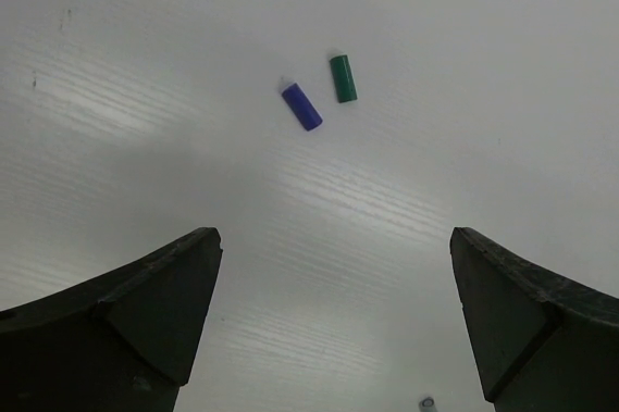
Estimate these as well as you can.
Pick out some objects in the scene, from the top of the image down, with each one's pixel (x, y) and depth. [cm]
green marker cap: [345, 87]; 28.1 cm
blue marker cap: [296, 99]; 26.9 cm

